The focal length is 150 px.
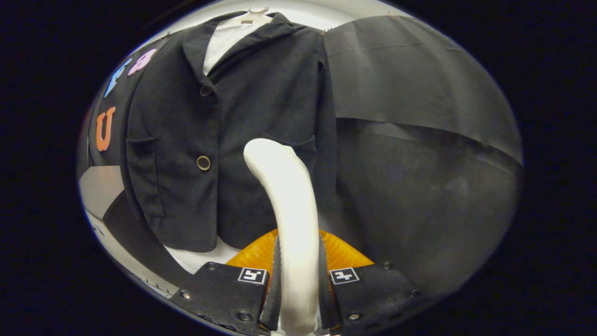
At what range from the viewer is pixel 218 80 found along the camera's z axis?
14.0cm

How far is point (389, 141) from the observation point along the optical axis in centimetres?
36.2

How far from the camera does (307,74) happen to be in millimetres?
191

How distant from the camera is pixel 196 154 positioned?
0.156 meters

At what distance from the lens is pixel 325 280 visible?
0.061 meters

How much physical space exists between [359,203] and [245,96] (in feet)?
1.503

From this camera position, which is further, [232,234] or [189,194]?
[232,234]

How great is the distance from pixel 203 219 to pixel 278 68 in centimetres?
27.9

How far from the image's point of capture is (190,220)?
6.57 inches

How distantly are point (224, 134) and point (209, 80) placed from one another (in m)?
0.092

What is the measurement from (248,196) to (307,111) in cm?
16.6

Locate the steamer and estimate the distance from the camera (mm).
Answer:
(288, 205), 113 mm

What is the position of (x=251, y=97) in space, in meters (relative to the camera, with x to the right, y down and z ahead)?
(-0.068, -0.111, 0.170)

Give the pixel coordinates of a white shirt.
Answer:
(228, 37)

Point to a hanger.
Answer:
(258, 9)

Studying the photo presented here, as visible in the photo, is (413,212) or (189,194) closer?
(189,194)

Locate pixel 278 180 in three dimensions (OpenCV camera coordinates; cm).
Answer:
(-1.9, 0.9, 11.8)

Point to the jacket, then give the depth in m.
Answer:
(224, 135), 0.171 m

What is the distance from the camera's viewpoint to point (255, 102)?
0.174 meters

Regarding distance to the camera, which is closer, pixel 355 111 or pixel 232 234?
pixel 232 234

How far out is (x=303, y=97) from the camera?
0.200m
